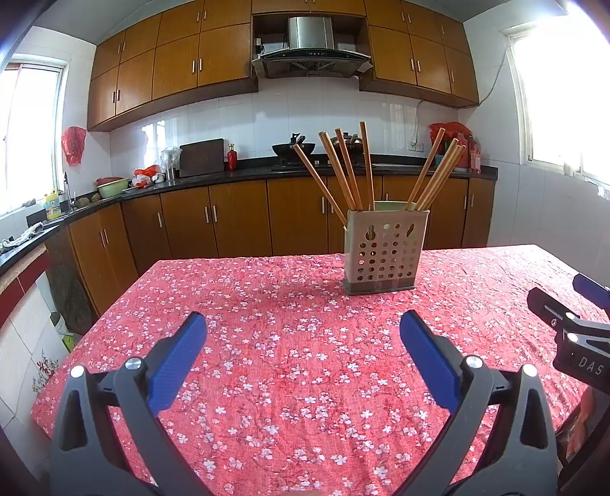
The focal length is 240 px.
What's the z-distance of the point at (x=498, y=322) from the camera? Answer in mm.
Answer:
around 257 mm
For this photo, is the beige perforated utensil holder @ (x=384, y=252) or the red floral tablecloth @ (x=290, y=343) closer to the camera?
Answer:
the red floral tablecloth
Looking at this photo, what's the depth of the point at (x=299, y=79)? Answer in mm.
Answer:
around 1607 mm
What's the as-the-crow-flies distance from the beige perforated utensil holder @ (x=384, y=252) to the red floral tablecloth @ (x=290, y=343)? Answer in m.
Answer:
around 0.20 m
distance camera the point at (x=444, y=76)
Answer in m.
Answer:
around 1.30 m
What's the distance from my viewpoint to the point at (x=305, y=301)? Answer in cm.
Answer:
around 36 cm
